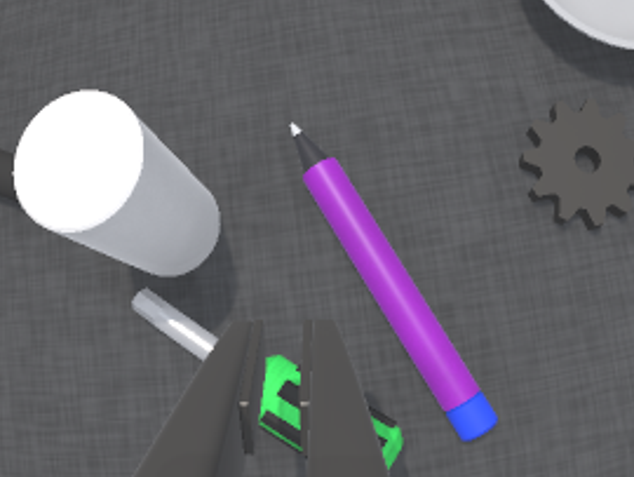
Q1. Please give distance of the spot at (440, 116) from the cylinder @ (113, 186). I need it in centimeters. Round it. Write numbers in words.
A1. Twelve centimetres.

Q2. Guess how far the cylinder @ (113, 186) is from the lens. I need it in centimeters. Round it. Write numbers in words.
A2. Fourteen centimetres.

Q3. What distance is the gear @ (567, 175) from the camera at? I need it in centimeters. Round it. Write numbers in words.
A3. Nineteen centimetres.

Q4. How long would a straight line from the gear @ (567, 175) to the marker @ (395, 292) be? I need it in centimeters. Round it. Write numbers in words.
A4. Seven centimetres.

